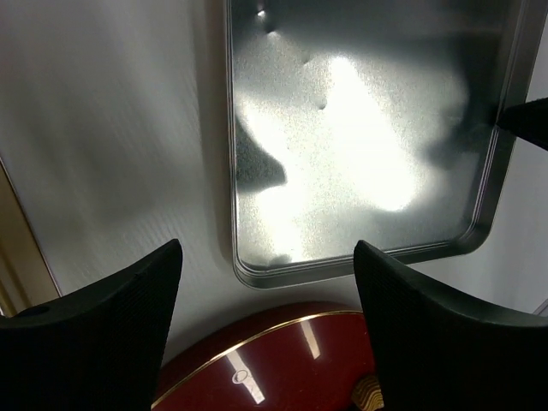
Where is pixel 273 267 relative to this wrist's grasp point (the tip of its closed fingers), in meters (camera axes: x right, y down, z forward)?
(0.002, 0.021, 0.071)

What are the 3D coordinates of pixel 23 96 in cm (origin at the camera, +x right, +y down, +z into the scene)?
(-9.8, -4.4, 13.0)

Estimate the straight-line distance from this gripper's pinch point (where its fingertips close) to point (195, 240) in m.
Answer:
0.056

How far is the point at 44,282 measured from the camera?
14.8cm

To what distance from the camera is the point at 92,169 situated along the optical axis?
0.150m

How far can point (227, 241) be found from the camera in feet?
0.647

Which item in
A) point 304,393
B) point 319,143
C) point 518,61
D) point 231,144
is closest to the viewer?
point 231,144

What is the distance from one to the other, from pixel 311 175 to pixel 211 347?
0.394 feet

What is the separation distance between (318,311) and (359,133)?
0.122 m

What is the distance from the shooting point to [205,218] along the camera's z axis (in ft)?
0.608

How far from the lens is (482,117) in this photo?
0.236 metres

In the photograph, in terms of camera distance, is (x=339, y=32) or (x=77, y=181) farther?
(x=339, y=32)

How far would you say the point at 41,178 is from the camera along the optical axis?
142 mm

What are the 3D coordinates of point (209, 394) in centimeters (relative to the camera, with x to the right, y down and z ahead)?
(-4.4, 12.6, 22.4)

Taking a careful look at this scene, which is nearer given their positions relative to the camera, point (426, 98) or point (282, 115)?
point (282, 115)

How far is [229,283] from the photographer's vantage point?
0.683 feet

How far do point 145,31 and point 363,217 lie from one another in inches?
6.88

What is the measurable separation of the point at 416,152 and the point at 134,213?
0.186m

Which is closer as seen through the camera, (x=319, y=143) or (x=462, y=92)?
(x=319, y=143)

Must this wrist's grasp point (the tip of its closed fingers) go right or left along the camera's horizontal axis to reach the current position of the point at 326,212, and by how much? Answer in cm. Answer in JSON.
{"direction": "right", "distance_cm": 3.8}

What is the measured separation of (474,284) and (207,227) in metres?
0.330

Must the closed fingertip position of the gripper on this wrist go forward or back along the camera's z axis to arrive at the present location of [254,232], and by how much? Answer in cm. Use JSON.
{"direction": "forward", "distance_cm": 5.5}

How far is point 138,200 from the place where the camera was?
16.4 cm

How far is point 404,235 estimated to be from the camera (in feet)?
0.860

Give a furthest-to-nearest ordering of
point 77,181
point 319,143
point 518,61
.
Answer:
1. point 518,61
2. point 319,143
3. point 77,181

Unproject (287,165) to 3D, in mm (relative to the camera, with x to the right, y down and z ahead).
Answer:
(7, -25, 199)

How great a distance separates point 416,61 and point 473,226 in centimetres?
14.8
